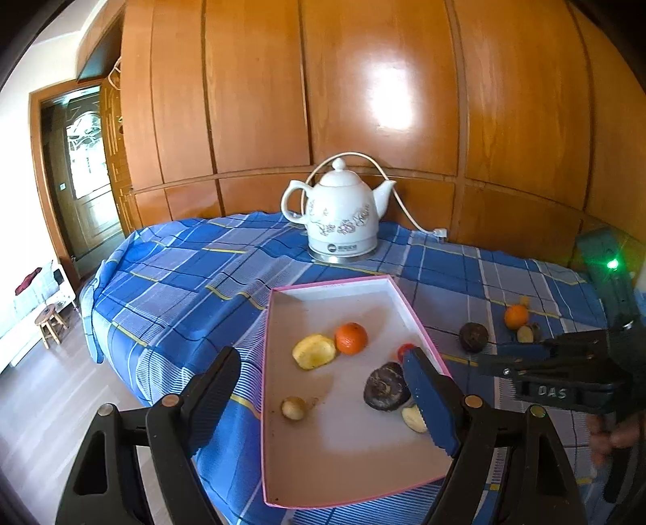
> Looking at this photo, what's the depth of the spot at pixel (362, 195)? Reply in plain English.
Roughly 444 mm.
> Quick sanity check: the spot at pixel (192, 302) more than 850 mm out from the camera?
No.
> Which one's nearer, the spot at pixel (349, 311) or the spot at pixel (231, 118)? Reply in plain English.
The spot at pixel (349, 311) is closest.
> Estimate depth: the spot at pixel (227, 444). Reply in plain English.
I'd estimate 198 mm.
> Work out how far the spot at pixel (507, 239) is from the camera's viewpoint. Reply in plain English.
Depth: 495 mm.
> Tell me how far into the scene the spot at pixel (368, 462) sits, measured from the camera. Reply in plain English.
It's about 179 mm away.
